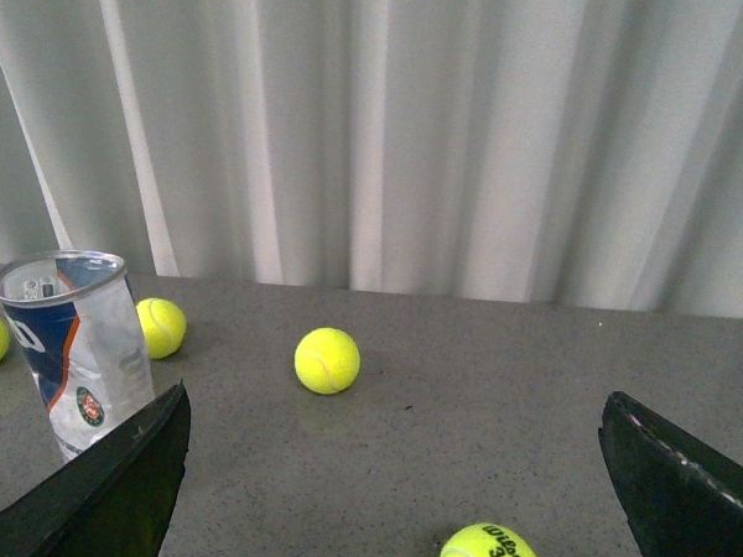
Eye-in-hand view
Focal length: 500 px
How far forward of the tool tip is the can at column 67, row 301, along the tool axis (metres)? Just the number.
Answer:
0.190
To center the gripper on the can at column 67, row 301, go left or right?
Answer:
left
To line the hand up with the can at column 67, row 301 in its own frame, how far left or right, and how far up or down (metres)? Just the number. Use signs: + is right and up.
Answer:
[-0.186, -0.091]
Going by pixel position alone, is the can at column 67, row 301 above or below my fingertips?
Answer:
above
